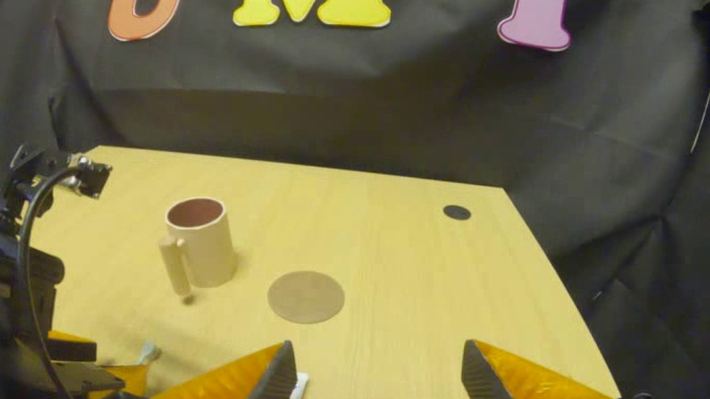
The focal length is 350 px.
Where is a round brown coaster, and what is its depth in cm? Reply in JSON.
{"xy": [306, 296], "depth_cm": 38.2}
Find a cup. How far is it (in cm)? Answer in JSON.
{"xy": [195, 247], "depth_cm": 33.9}
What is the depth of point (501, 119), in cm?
62.5
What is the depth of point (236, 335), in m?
0.316
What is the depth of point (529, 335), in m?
0.346
